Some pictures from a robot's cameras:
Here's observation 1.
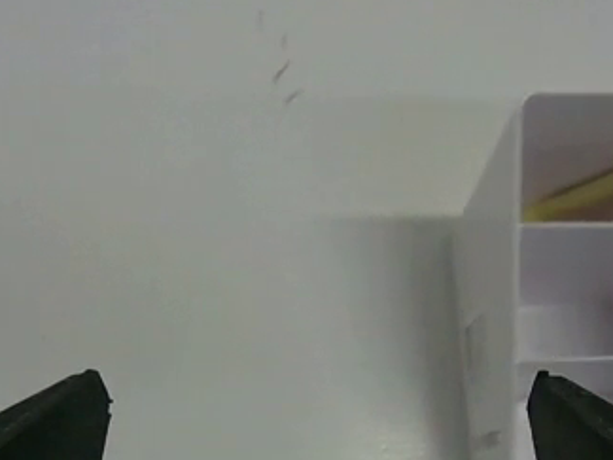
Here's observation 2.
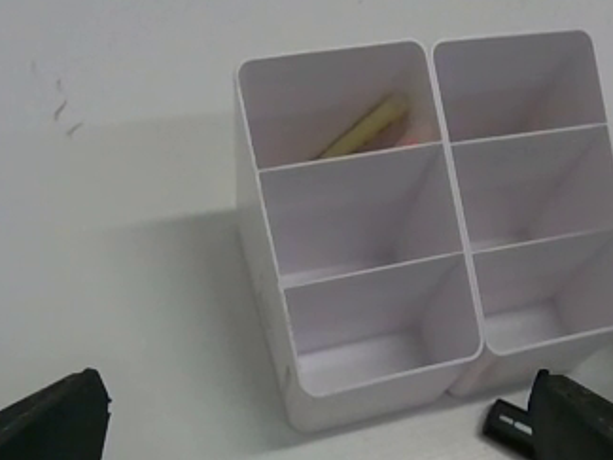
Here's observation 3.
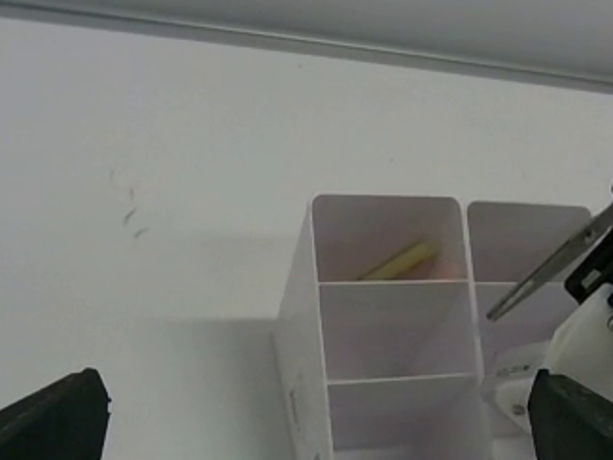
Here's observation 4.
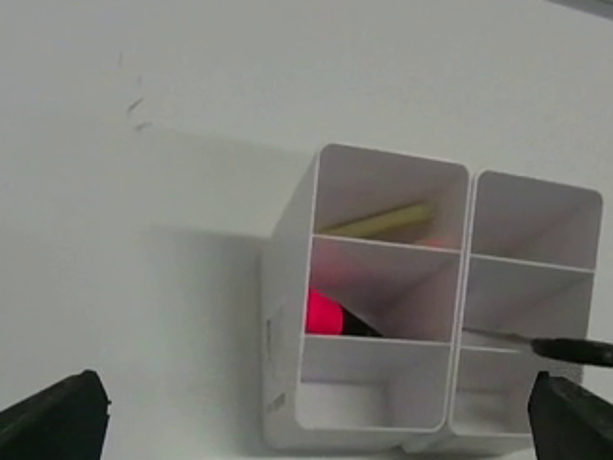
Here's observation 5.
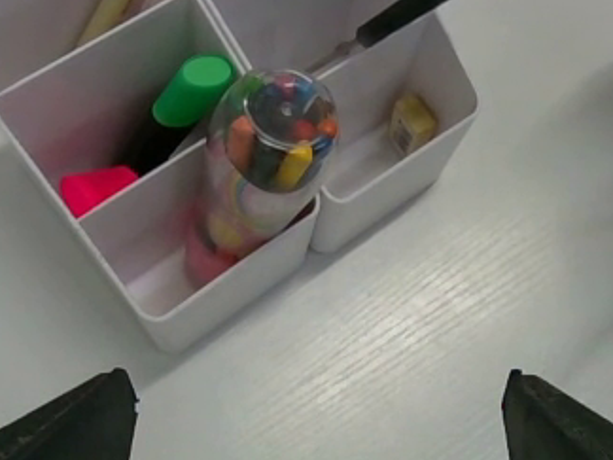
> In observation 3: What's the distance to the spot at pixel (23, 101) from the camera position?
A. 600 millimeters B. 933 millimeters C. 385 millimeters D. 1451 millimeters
A
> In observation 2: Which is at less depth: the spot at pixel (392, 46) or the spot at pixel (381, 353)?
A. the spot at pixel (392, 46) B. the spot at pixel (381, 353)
A
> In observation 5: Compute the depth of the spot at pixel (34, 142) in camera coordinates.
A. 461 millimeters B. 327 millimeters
B
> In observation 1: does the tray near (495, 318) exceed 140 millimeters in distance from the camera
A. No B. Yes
B
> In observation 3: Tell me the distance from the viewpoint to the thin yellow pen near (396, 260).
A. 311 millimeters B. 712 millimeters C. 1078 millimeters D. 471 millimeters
D
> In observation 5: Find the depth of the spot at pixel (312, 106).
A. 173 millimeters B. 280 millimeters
B
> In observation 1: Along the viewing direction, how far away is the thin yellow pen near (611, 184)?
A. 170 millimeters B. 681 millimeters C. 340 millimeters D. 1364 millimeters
C
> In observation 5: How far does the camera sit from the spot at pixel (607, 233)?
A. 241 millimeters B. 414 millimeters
B
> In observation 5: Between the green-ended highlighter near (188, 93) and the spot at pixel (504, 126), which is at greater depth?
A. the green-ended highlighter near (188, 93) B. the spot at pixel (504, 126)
B
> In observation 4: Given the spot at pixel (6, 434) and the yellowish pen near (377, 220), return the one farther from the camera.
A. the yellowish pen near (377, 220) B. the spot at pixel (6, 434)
A
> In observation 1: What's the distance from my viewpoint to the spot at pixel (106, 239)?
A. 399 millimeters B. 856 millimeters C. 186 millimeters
A
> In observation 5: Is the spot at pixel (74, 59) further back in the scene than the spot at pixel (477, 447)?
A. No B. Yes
A
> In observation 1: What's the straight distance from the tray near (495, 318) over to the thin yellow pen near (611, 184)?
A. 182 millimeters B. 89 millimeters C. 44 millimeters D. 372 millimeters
B
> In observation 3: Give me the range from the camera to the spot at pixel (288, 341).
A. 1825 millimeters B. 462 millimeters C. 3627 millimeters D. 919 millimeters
B
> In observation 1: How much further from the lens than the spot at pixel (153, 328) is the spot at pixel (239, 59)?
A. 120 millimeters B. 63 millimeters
B
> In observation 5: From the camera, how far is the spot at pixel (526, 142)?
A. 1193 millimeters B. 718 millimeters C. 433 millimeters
C
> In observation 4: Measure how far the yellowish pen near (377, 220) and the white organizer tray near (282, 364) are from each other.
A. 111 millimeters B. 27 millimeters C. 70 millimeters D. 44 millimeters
A
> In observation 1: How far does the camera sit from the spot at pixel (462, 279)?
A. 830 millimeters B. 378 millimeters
B
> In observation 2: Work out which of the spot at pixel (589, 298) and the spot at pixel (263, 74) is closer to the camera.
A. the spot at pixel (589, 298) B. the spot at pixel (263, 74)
B
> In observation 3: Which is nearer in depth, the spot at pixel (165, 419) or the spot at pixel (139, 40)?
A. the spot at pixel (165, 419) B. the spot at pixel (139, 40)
A
